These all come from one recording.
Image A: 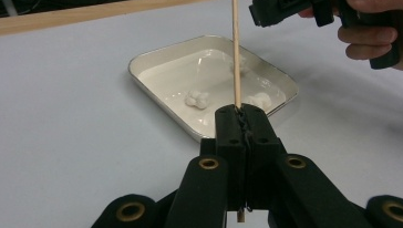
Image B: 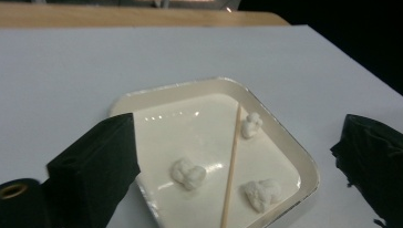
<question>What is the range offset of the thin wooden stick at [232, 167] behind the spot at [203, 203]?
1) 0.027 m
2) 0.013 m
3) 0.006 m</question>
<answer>1</answer>
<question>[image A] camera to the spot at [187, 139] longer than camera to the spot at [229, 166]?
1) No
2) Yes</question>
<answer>2</answer>
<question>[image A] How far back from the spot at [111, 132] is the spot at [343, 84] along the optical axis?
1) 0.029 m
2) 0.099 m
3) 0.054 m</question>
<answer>2</answer>
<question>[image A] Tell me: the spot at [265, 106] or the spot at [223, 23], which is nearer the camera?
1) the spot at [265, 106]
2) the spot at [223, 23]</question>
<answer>1</answer>
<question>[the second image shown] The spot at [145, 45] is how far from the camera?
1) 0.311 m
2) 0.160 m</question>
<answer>1</answer>
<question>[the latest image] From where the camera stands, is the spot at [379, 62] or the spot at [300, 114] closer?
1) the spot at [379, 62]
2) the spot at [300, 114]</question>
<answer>2</answer>
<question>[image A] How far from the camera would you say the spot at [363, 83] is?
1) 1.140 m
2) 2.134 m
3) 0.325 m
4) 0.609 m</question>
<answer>3</answer>
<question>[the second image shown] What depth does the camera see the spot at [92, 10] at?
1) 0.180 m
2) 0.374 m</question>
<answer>2</answer>
